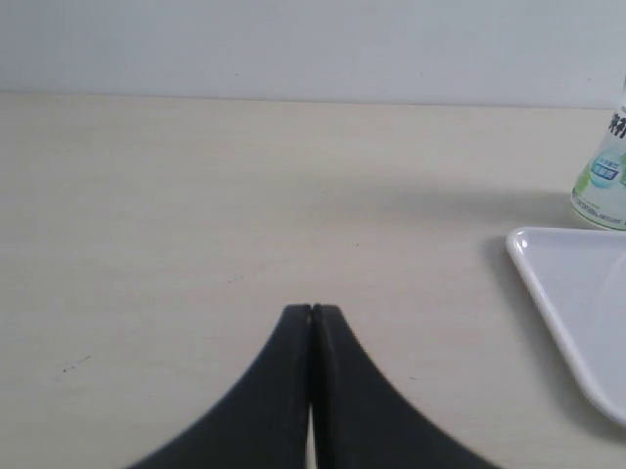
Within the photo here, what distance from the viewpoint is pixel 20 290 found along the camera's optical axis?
36.4 centimetres

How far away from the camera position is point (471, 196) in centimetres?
50.6

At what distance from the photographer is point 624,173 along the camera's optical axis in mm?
446

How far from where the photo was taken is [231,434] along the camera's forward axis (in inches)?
2.58

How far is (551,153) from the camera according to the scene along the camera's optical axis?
59.5 cm

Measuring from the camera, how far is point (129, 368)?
1.026ft

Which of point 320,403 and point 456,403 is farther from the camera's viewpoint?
point 456,403

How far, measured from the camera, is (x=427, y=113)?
0.680m

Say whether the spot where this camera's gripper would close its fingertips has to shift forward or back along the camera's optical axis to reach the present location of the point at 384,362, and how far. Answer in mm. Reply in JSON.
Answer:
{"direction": "forward", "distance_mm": 207}

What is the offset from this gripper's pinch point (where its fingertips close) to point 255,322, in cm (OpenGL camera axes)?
(-4.2, -4.8, -22.8)

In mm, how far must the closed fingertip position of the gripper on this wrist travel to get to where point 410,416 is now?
49

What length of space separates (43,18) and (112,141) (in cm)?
19.8

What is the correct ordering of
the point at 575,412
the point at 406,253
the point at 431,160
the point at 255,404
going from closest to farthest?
the point at 255,404 < the point at 575,412 < the point at 406,253 < the point at 431,160

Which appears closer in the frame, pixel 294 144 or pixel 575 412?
pixel 575 412

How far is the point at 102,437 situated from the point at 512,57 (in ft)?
2.166

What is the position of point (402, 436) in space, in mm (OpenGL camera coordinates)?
(12, -31, -66)

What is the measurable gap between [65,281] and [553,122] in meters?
0.631

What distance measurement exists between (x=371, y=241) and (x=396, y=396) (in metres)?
0.357

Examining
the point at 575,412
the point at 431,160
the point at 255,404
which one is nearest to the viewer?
the point at 255,404

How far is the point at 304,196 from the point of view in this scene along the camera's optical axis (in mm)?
488

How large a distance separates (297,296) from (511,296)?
0.170 meters

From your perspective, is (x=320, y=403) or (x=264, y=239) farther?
(x=264, y=239)

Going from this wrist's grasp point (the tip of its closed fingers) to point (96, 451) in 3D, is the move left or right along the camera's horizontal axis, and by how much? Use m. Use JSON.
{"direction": "left", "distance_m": 0.120}

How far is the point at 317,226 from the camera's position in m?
0.447

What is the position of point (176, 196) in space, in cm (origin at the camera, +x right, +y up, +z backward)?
(-13.3, 1.6, -47.5)

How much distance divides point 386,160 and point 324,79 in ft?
0.618

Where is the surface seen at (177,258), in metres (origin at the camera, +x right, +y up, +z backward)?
(-0.111, -0.038, -0.401)
